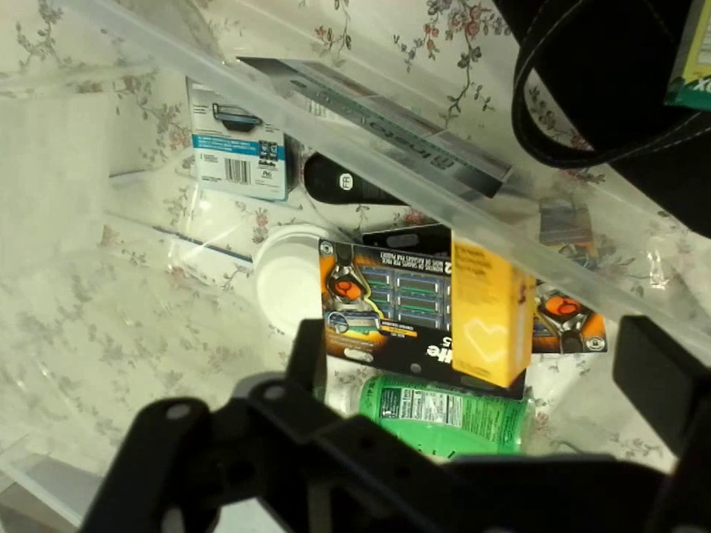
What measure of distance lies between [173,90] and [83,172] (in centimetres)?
15.6

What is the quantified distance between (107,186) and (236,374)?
0.281 metres

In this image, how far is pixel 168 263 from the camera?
2.263 feet

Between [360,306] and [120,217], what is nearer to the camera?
[360,306]

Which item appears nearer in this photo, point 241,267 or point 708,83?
point 708,83

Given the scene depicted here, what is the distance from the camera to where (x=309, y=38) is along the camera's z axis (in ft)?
1.573

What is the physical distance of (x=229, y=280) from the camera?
26.19 inches

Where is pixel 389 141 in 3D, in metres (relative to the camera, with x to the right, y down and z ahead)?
(0.017, -0.063, 0.274)

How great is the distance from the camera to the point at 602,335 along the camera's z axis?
448mm

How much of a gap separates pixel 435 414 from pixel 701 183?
1.075ft

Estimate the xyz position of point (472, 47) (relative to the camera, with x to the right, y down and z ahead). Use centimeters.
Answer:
(9.2, -17.1, 42.3)

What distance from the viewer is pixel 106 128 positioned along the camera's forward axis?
2.060ft

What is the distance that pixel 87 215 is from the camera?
664mm

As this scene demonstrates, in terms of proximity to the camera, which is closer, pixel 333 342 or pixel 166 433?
pixel 166 433

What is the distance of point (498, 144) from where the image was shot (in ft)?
1.451

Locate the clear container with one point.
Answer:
(414,191)

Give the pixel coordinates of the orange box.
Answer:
(483,314)

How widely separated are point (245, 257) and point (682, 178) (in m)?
0.452

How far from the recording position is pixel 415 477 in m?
0.082

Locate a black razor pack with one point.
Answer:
[379,303]
